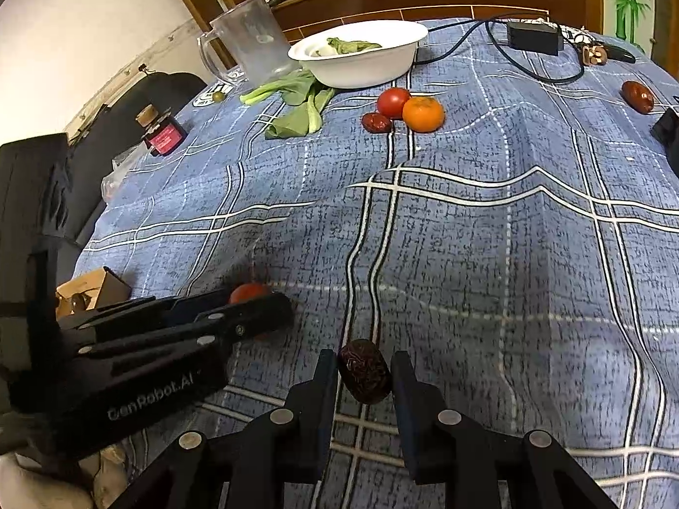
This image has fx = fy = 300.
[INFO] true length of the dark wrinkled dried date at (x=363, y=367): 0.027m
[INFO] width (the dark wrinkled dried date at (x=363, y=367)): 0.018m
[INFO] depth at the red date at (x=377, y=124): 0.221m
